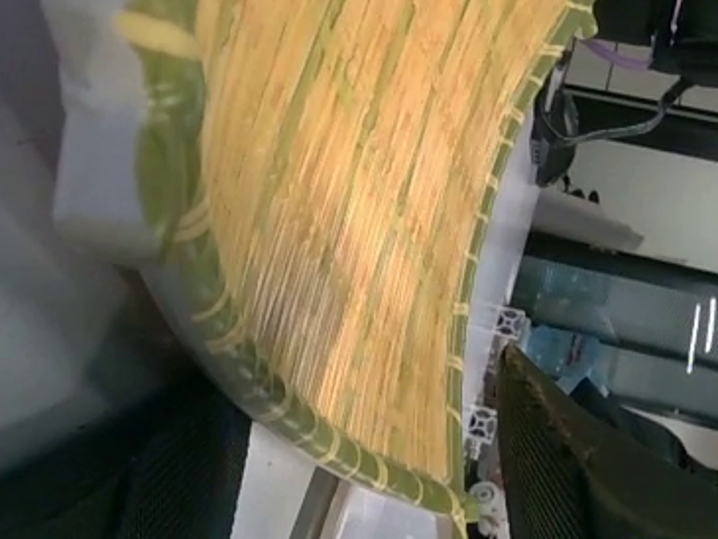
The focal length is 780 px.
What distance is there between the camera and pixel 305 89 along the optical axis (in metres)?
0.14

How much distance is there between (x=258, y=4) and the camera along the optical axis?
0.380ft

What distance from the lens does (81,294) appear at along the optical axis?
0.10m

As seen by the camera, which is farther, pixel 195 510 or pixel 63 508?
pixel 195 510

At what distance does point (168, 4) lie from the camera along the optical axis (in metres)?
0.07

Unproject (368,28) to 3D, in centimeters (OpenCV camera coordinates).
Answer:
(0.2, -4.9, 15.7)

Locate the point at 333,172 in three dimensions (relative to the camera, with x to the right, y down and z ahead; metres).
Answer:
(-0.005, -0.019, 0.155)

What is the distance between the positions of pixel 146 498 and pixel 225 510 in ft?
0.14

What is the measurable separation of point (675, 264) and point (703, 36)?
13.764 ft

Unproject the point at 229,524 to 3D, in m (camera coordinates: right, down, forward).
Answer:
(-0.023, 0.045, 0.137)

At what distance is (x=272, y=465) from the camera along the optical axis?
18.8cm

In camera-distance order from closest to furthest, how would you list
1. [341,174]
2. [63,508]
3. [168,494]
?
[63,508] < [168,494] < [341,174]

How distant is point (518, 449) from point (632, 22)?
33.7 centimetres

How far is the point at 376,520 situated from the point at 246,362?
20.0cm

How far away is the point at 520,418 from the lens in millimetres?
122

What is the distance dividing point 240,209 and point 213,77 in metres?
0.02

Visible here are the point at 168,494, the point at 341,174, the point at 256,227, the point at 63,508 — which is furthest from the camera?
the point at 341,174

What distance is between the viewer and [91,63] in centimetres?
7.0

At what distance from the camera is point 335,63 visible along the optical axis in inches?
5.74

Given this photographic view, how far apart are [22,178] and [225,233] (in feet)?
0.12

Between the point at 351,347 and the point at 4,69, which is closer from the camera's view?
the point at 4,69

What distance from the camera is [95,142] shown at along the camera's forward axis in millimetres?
74
